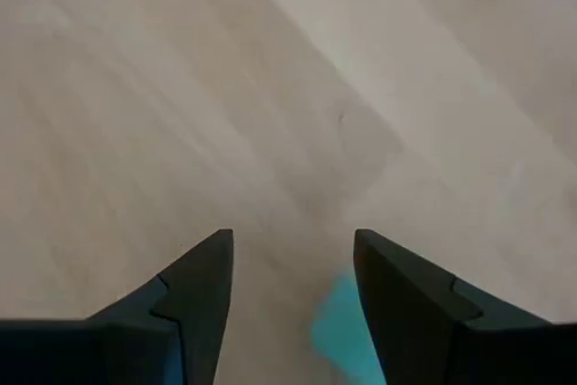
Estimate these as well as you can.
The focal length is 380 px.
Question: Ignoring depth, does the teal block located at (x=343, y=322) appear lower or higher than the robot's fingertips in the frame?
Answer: lower

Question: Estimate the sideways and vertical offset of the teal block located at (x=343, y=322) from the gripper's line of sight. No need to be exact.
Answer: right by 23 millimetres; down by 48 millimetres

